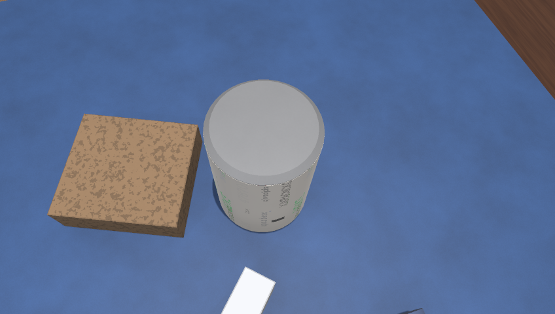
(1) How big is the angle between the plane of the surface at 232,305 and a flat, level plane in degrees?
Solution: 0 deg
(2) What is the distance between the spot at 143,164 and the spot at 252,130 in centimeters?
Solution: 12 centimetres
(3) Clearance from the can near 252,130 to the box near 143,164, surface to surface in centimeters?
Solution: 2 centimetres
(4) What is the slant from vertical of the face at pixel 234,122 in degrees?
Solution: 90 deg
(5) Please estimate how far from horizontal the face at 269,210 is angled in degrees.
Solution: 90 deg
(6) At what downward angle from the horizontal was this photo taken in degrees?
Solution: 64 deg
